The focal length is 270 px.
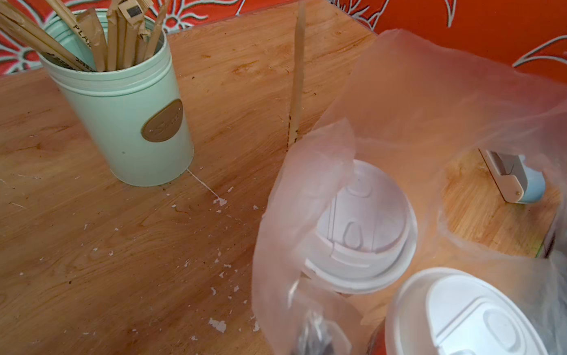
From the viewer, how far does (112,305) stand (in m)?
0.291

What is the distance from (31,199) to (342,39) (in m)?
0.614

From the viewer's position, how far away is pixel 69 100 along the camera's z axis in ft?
0.922

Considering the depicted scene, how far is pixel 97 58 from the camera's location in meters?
0.244

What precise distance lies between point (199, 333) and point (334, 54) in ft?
1.801

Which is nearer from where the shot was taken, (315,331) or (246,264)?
(315,331)

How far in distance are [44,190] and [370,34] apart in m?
0.685

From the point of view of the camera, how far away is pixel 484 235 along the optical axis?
0.376 meters

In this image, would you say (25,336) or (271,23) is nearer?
(25,336)

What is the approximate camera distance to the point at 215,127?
1.449 ft

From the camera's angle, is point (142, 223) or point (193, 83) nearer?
point (142, 223)

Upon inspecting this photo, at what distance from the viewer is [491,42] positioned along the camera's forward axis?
562mm

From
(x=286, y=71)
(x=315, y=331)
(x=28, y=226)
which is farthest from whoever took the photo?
(x=286, y=71)

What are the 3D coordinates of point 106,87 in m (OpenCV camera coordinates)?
(-0.155, -0.074, 0.263)

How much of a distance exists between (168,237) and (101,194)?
0.334 feet

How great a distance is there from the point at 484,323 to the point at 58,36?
0.404 metres

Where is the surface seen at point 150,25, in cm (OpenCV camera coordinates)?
(-12.8, -13.9, 28.8)

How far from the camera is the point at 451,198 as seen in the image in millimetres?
409

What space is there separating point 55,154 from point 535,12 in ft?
2.721

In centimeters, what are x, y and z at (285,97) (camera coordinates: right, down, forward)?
(0.6, -13.5, 50.4)

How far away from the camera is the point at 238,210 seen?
0.364m

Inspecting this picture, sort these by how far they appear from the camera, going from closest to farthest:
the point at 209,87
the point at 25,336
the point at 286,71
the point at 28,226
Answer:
the point at 25,336 → the point at 28,226 → the point at 209,87 → the point at 286,71

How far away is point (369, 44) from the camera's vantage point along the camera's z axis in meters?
0.644
